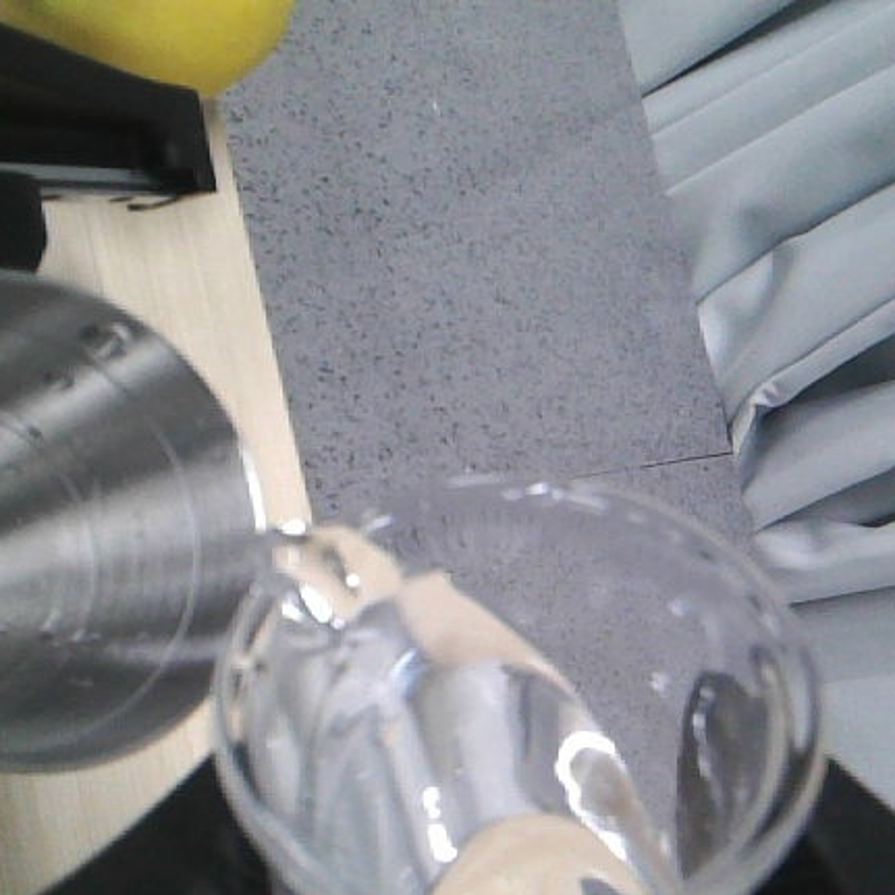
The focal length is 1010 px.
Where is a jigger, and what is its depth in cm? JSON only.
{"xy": [55, 518], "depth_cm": 11.0}
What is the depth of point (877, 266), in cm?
48.5
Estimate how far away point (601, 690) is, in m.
0.13
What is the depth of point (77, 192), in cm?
16.6
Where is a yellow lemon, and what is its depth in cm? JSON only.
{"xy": [192, 42], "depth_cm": 21.2}
